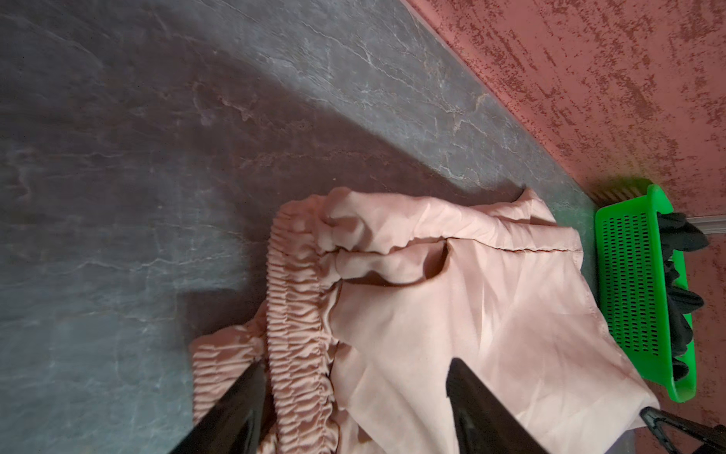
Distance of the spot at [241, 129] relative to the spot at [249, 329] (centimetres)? My estimate is 12.2 cm.
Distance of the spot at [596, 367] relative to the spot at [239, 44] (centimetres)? My estimate is 50.1 cm.
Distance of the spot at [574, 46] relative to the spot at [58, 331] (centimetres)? My estimate is 53.3 cm.
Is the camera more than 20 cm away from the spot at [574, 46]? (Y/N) Y
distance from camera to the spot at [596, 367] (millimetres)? 338 mm or so.
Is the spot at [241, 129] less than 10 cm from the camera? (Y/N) N
